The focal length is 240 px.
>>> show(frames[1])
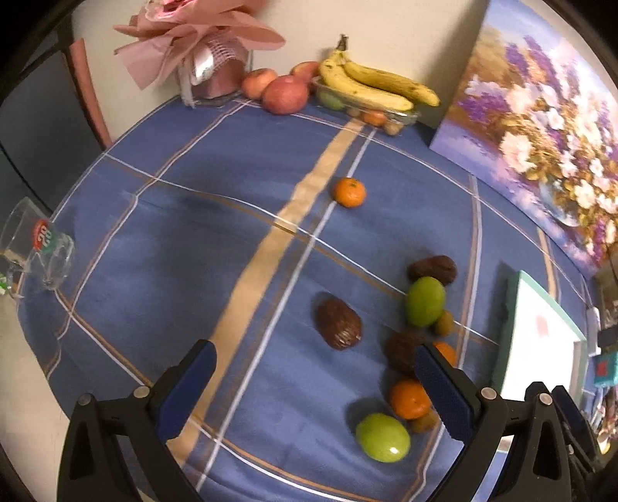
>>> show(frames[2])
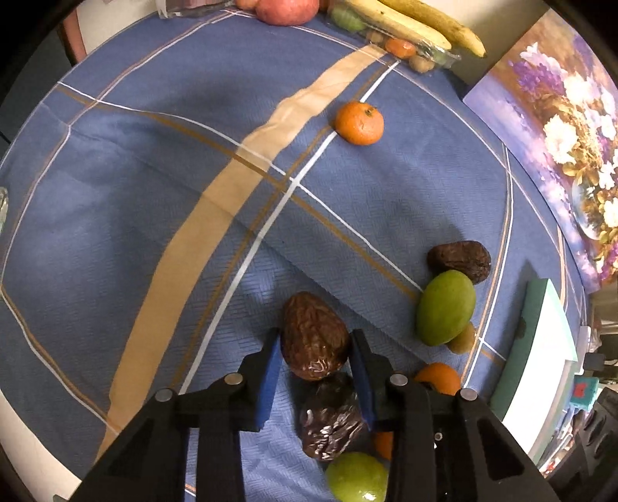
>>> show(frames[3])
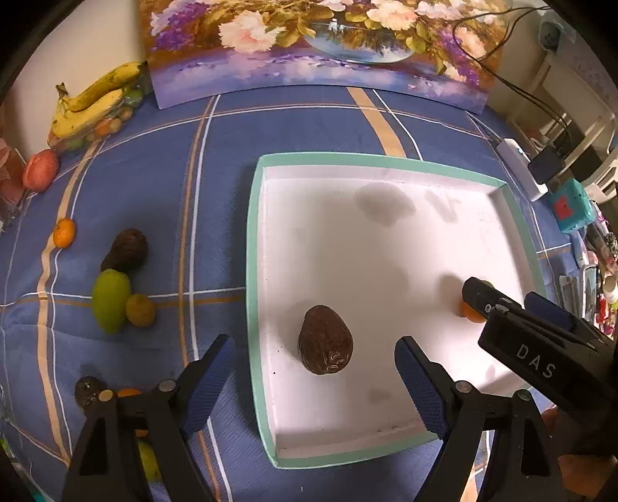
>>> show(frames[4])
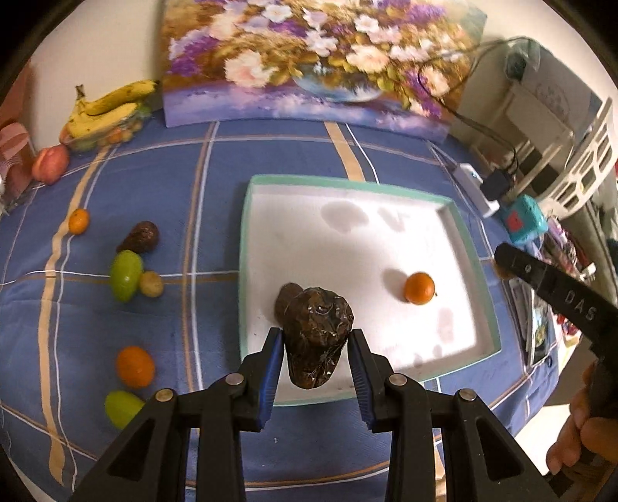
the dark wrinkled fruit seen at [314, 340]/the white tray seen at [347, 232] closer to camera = dark wrinkled fruit
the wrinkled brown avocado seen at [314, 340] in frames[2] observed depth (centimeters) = 10.2
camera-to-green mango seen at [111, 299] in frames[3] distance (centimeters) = 12.9
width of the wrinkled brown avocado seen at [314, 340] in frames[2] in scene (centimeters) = 3.2
